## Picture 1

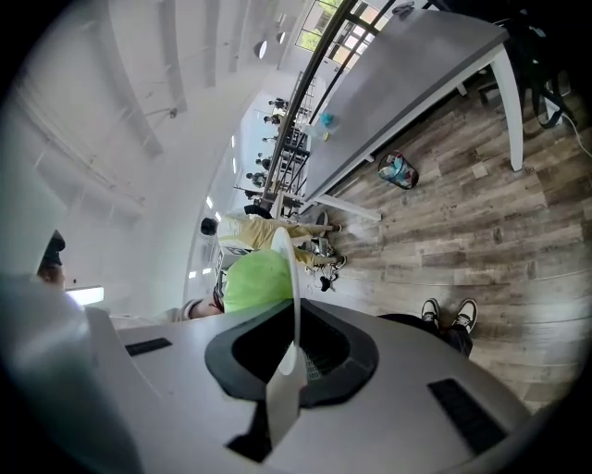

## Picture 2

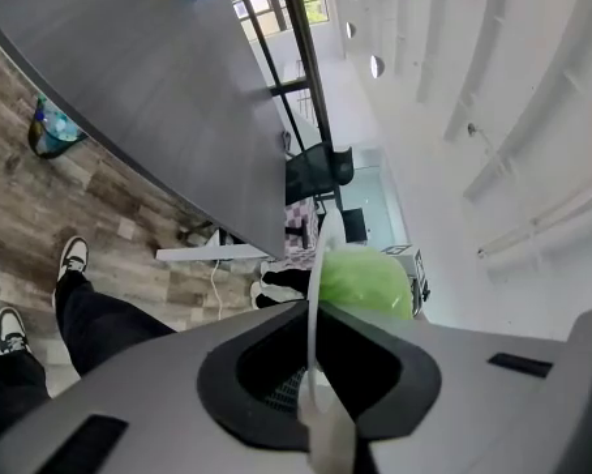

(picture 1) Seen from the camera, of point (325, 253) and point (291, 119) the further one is point (325, 253).
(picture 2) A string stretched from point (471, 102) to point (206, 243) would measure 4.41 metres.
